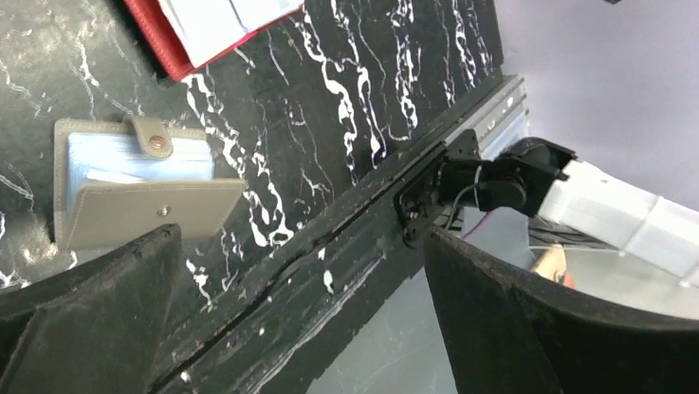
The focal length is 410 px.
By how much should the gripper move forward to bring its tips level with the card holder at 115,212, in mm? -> 57
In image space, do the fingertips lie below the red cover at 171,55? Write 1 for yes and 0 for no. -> 1
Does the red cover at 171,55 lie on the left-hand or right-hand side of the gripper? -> left
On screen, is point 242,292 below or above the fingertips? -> below
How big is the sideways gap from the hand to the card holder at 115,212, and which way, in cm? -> 10.9 left
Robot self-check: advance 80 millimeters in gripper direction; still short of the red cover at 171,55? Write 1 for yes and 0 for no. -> 1
